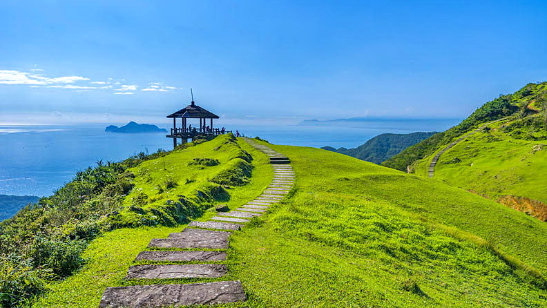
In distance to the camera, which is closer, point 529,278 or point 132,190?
point 529,278

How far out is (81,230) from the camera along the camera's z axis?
5883 mm

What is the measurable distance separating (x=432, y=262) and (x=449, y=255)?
2.50 feet

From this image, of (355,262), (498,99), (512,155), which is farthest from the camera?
(498,99)

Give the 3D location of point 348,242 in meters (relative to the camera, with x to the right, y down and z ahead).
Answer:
(1.93, 2.28, 6.86)

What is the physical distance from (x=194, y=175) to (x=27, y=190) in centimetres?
6728

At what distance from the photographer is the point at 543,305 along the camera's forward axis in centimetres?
593

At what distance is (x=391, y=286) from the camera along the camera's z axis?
5105 mm

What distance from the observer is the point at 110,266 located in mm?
4531

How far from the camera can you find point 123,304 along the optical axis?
348 cm

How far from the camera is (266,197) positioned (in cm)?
1075

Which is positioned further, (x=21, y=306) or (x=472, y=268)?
(x=472, y=268)

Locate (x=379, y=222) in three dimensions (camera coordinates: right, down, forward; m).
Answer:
(3.25, 2.08, 8.18)

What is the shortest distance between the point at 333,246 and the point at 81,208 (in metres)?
8.53

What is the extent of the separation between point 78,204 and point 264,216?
7.98 meters

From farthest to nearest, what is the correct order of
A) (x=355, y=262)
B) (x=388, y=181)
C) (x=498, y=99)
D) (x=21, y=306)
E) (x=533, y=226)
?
(x=498, y=99), (x=388, y=181), (x=533, y=226), (x=355, y=262), (x=21, y=306)

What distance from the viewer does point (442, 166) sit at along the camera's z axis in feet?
98.7

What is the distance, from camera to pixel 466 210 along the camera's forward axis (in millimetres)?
11477

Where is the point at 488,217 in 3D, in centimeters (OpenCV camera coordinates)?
(884, 262, 1097)

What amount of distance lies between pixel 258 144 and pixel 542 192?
21904 mm

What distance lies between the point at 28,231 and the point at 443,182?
68.1ft

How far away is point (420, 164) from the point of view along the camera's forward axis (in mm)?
33719

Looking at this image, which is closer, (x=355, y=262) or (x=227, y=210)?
(x=355, y=262)
